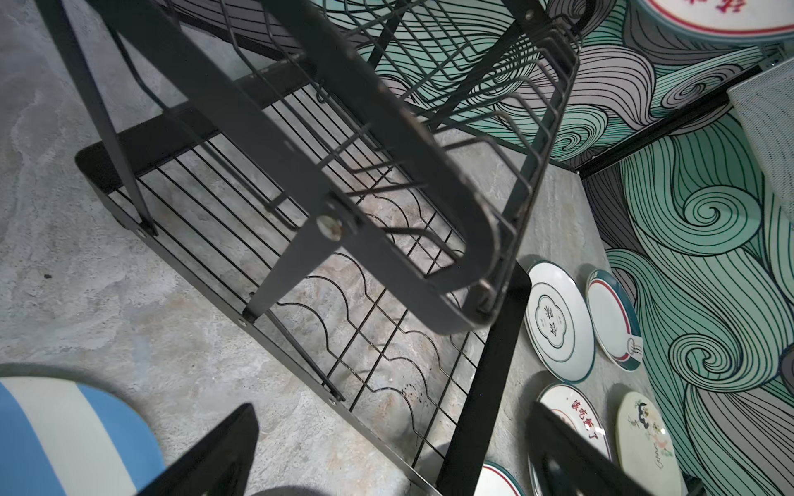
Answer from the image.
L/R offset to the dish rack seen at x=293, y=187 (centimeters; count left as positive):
2.7
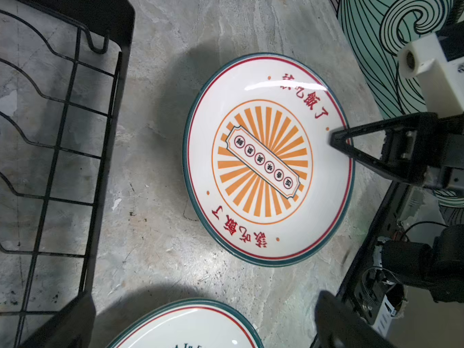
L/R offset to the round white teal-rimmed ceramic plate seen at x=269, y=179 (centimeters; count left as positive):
-7.0
